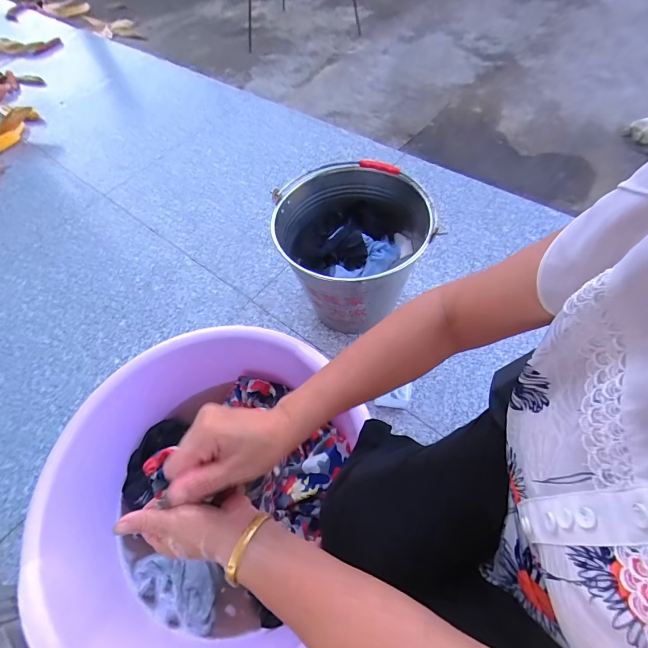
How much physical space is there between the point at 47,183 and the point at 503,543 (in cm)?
169.0

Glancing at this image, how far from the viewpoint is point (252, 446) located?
28.7 cm

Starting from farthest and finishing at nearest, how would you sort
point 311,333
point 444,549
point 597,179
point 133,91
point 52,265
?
point 133,91 → point 597,179 → point 52,265 → point 311,333 → point 444,549

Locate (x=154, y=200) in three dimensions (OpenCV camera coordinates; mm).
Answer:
(-576, -419, 1205)

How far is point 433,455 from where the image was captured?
0.43 meters

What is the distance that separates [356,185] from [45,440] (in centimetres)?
94.4

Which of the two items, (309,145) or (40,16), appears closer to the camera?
(309,145)

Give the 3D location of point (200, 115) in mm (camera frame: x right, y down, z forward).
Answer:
(-495, -840, 1422)

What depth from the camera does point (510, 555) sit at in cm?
34.5

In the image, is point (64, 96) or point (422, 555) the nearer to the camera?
point (422, 555)

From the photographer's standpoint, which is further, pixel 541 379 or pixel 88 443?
pixel 88 443

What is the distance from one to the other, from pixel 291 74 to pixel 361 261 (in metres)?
1.37

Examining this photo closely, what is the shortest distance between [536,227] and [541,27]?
1275mm

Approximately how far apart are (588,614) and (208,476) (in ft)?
0.87

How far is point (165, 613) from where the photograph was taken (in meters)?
0.61

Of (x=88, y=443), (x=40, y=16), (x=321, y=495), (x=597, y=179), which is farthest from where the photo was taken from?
(x=40, y=16)

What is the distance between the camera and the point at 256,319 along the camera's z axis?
3.155 ft

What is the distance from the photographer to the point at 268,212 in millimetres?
1119

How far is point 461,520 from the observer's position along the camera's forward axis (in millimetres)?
406

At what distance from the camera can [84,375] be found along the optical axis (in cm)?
90.0

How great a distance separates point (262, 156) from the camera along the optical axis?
127.1 centimetres

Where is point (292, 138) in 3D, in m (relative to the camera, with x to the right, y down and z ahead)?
(-0.116, -0.680, 1.300)

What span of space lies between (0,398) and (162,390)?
488mm
